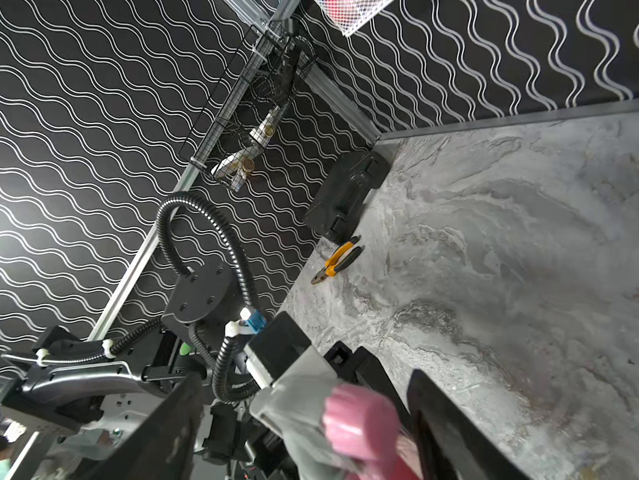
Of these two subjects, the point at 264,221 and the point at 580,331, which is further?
the point at 264,221

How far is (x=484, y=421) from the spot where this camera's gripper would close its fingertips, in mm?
326

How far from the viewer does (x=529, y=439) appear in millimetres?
284

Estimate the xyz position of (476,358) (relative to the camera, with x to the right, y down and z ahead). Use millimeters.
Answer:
(198, 139, 352)

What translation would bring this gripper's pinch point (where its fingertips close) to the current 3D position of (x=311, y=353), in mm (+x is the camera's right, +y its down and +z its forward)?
(-1, 15, 69)

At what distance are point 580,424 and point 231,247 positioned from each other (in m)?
0.349

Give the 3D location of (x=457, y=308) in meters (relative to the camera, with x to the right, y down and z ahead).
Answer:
(0.199, 0.091, 0.400)

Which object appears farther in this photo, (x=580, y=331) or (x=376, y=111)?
(x=376, y=111)

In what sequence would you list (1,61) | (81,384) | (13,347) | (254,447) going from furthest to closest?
(13,347) > (1,61) > (81,384) > (254,447)

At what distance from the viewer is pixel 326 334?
23.29 inches

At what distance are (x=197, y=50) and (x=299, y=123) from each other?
0.985ft

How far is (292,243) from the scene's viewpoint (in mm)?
836

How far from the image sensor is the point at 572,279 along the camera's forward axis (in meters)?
0.316

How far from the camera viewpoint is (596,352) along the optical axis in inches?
10.92

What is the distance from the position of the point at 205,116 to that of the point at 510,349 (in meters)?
0.740

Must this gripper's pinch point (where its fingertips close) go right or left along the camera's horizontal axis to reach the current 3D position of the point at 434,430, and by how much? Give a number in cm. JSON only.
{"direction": "right", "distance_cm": 3.7}

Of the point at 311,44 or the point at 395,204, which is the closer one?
the point at 395,204

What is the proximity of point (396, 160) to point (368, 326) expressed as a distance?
0.398m

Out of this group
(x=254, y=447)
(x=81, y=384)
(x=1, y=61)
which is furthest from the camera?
(x=1, y=61)

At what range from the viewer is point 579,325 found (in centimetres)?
29.5

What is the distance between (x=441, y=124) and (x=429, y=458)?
27.13 inches

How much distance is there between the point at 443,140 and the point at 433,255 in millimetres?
262

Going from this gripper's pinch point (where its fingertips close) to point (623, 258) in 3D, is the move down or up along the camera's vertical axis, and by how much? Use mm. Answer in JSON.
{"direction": "up", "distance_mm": 31}

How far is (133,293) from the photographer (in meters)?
0.692

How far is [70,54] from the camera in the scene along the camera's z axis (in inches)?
21.37

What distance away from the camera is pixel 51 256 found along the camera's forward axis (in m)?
0.602

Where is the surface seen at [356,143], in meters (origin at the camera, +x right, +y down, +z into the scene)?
(0.113, -0.288, 0.854)
